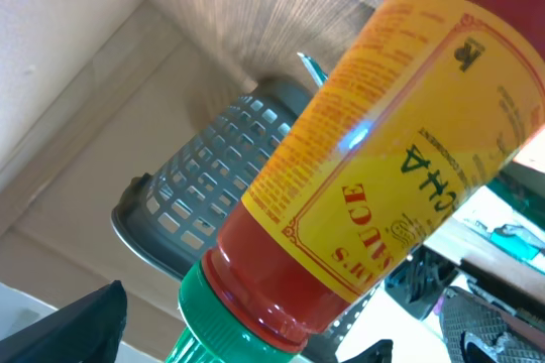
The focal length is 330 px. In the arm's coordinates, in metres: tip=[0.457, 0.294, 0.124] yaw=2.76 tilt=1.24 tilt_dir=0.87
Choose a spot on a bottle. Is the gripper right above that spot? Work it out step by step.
Bottle: pixel (294, 276)
Going straight down, the gripper lands at: (282, 300)
Gap right in the picture ≈ -0.003 m
Gap up in the picture ≈ 0.004 m
Picture right, in the arm's axes = (cos(yaw), sin(yaw)) = (cos(2.76), sin(2.76)) = (-0.928, 0.372)
Picture up, in the arm's axes = (-sin(yaw), cos(yaw)) = (-0.372, -0.928)
Move = gap right * picture right + gap up * picture up = -0.003 * (-0.928, 0.372) + 0.004 * (-0.372, -0.928) = (0.001, -0.005) m
New position = tip + move = (0.457, 0.294) + (0.001, -0.005) = (0.458, 0.289) m
Distance to move = sqrt(0.001^2 + (-0.005)^2) = 0.005 m
Lined up (within 0.02 m)? 0.005 < 0.02, so yes
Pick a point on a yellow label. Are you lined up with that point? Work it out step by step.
Yellow label: pixel (433, 101)
Going straight down, the gripper lands at: (282, 300)
Gap right in the picture ≈ -0.009 m (measured parallel to the ground, though from here the point appears right of the landing spot)
Gap up in the picture ≈ 0.014 m
Picture right, in the arm's axes = (cos(yaw), sin(yaw)) = (cos(2.76), sin(2.76)) = (-0.928, 0.372)
Picture up, in the arm's axes = (-sin(yaw), cos(yaw)) = (-0.372, -0.928)
Move = gap right * picture right + gap up * picture up = -0.009 * (-0.928, 0.372) + 0.014 * (-0.372, -0.928) = (0.003, -0.016) m
New position = tip + move = (0.457, 0.294) + (0.003, -0.016) = (0.460, 0.278) m
Distance to move = sqrt(0.003^2 + (-0.016)^2) = 0.016 m
Lined up (within 0.02 m)? 0.016 < 0.02, so yes
